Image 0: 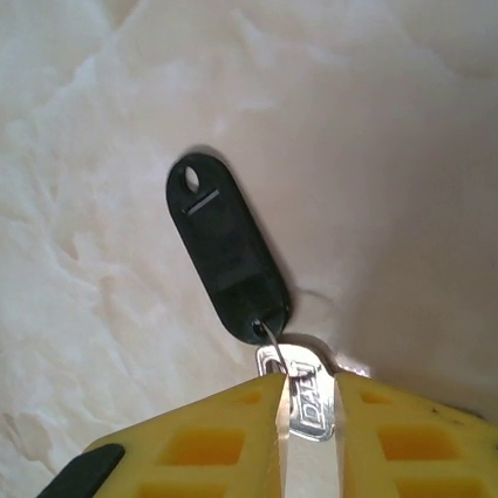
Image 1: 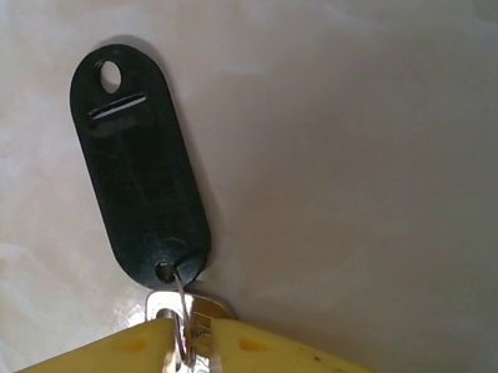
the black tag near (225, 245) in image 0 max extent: 4.5cm
